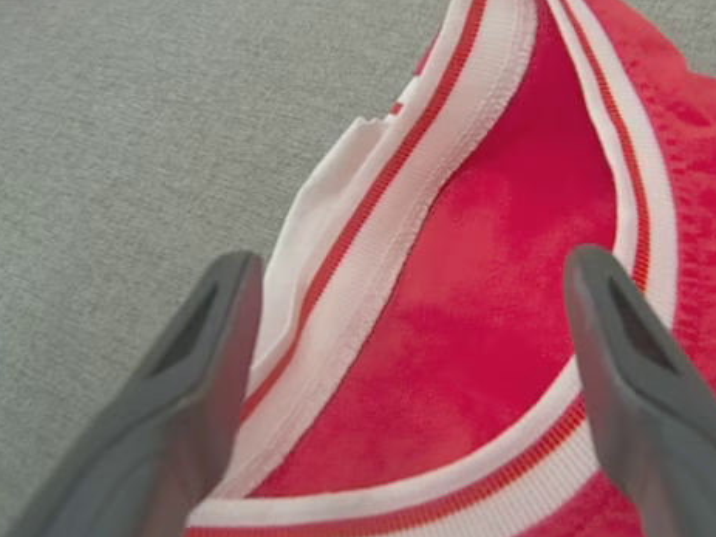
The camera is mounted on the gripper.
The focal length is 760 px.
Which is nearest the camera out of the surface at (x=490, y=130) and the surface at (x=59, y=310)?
The surface at (x=490, y=130)

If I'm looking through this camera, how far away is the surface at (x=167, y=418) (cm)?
Roughly 8.4 centimeters

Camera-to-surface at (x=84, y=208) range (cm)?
Roughly 26.6 centimeters

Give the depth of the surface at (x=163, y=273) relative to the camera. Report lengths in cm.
Roughly 23.8 centimeters

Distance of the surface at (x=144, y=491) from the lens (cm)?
Roughly 7.7 centimeters

